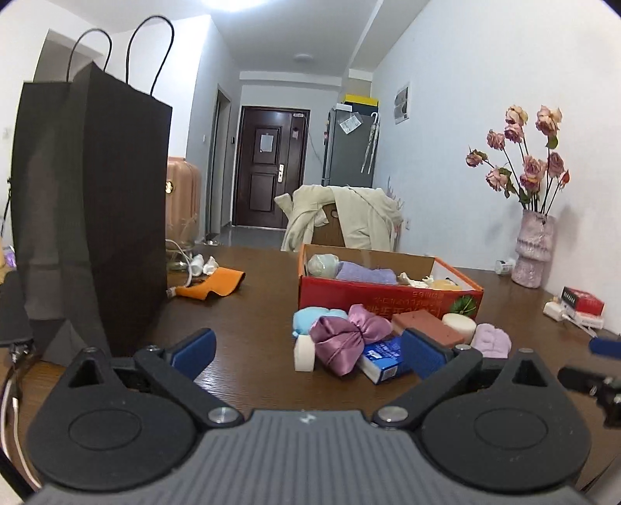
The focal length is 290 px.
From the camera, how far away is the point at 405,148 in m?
2.168

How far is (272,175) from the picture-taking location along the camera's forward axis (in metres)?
4.714

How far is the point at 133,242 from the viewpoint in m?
0.313

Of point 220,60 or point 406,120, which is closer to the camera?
point 406,120

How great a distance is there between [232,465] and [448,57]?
1999 millimetres

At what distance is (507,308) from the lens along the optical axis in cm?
55.3

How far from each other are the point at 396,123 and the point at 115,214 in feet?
8.559

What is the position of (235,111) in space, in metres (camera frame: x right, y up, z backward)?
(-1.183, 2.343, -4.078)

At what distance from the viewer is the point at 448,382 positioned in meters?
0.069

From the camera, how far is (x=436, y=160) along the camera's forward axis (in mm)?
1618

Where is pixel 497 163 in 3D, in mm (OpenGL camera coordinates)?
(800, 406, -998)

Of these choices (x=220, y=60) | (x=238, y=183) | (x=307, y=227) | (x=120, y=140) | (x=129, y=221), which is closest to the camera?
(x=120, y=140)

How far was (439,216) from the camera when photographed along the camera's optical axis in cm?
157.7

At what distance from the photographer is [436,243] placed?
158.9 cm

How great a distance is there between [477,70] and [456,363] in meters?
1.584

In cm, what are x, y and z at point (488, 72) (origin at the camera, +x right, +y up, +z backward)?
(84.4, 87.9, -96.3)

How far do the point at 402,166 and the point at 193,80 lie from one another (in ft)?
7.116

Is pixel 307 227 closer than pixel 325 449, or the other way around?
pixel 325 449

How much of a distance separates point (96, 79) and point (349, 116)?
3.150 m

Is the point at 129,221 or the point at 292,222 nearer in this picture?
the point at 129,221

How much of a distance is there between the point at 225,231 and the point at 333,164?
209.2cm

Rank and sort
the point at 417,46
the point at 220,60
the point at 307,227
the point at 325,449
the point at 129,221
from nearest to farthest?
1. the point at 325,449
2. the point at 129,221
3. the point at 307,227
4. the point at 417,46
5. the point at 220,60

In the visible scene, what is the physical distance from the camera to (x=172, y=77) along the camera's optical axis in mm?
2277
